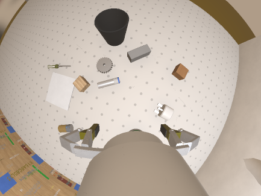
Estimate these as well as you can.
how far the plug at <164, 112> from the cup at <111, 24>
0.307 m
Distance between the cube at <180, 72> and pixel <107, 122> please
0.269 m
For the log: distance between the battery at <108, 83> and the block at <81, 83>?
0.078 m
